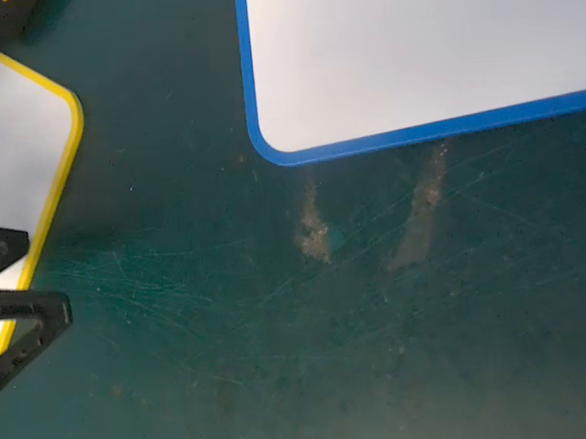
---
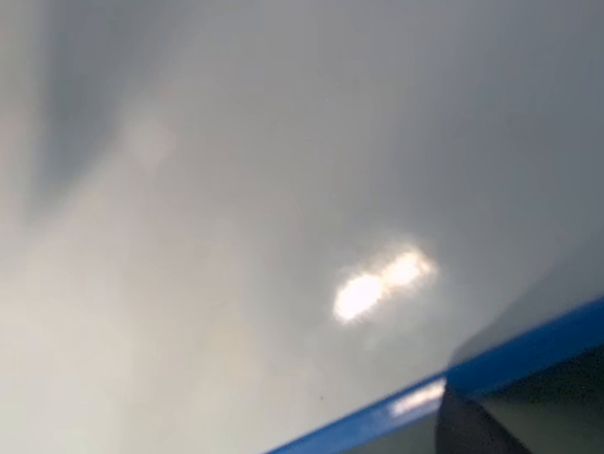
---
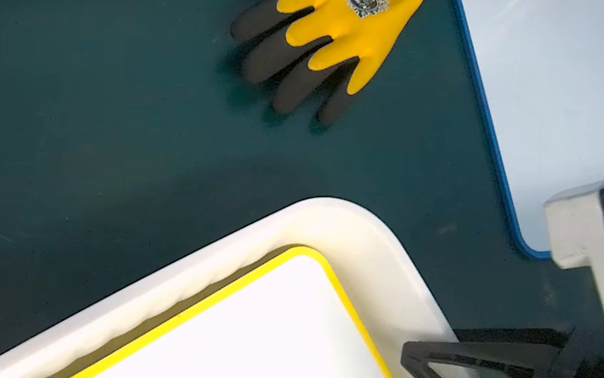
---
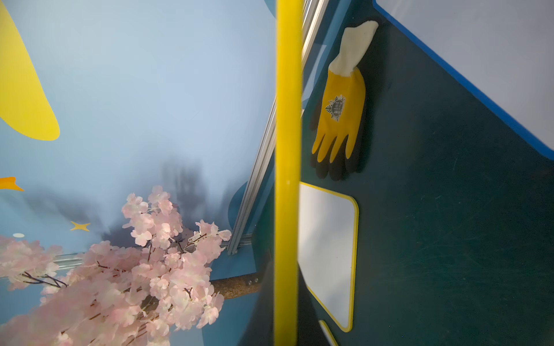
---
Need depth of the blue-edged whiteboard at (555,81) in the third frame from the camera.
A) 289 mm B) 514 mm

B) 514 mm

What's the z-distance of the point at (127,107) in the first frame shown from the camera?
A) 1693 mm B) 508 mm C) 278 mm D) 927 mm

C) 278 mm

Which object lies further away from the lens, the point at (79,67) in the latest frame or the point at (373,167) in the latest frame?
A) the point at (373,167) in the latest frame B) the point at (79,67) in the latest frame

B) the point at (79,67) in the latest frame

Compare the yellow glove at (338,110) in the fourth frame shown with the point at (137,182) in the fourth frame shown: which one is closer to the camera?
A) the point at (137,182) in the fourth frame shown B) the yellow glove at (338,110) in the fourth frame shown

B) the yellow glove at (338,110) in the fourth frame shown

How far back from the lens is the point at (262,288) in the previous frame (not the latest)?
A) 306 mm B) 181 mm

A) 306 mm

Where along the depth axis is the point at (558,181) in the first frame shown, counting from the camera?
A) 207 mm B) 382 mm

A) 207 mm

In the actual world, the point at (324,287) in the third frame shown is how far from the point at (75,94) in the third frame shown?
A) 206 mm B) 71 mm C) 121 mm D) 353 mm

A) 206 mm

